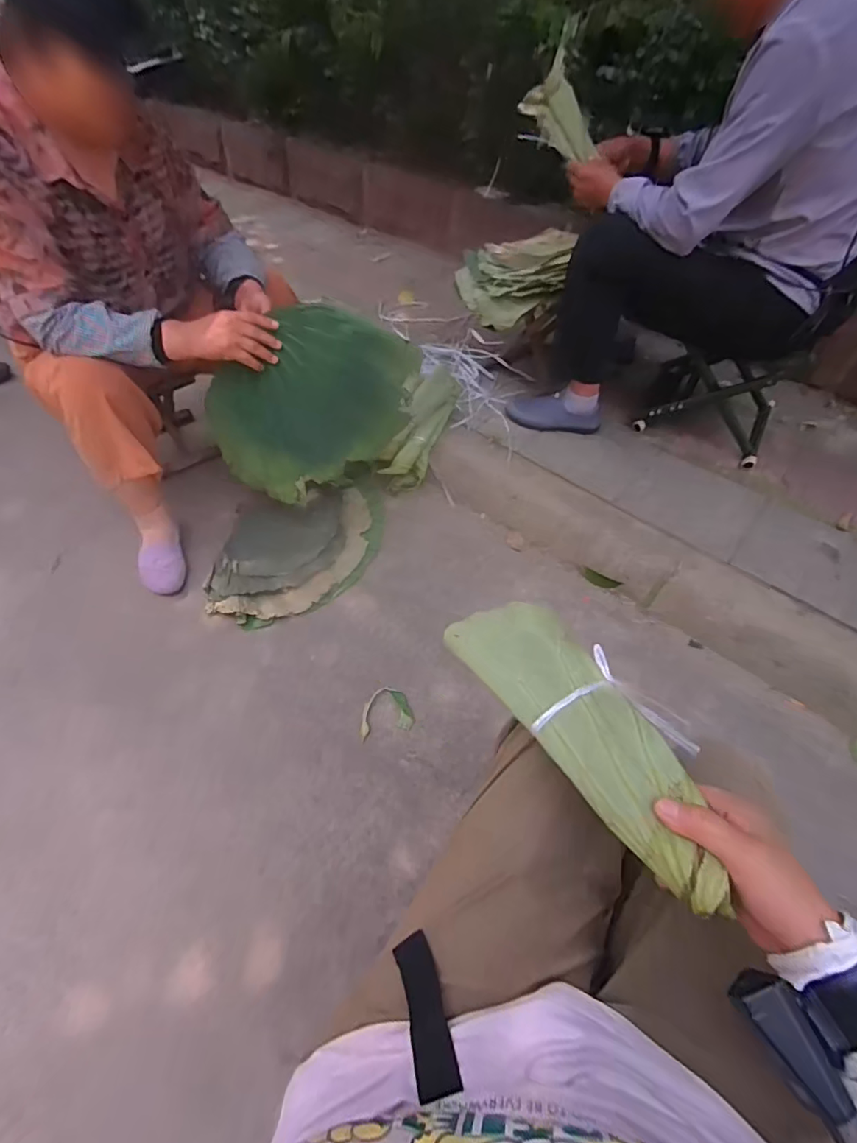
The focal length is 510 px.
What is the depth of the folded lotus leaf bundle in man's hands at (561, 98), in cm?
117.1
